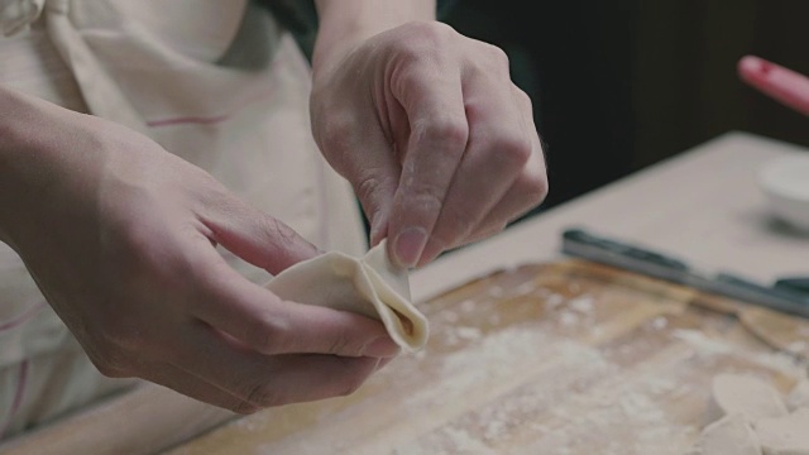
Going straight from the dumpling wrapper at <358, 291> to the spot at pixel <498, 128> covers 3 inches.
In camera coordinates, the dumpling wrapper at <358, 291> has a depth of 25 inches.
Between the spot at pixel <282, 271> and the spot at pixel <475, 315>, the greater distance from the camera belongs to the spot at pixel <475, 315>.
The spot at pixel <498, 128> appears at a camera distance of 25 inches.
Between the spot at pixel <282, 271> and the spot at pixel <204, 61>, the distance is 8 inches.
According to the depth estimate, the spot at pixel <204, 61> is 32 inches from the camera.
